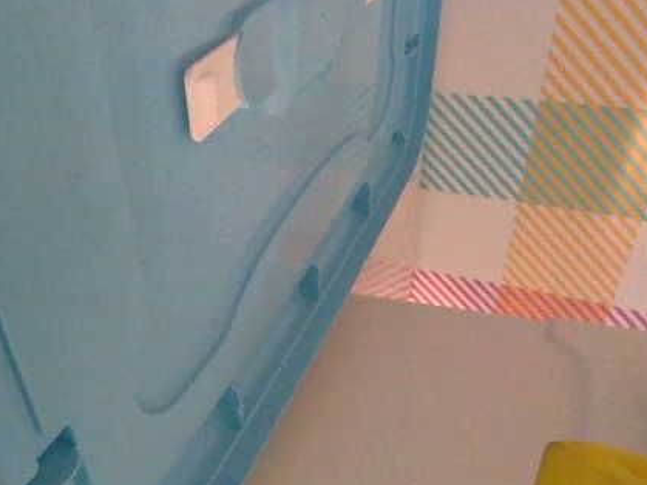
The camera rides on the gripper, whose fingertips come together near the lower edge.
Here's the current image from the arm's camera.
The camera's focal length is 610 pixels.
offset from gripper axis to the blue lid at (91, 183) (centimetres; positive means right and down) ... -3.0, -3.0
the blue lid at (91, 183) approach-axis distance ahead of gripper (centimetres) ... 4.8
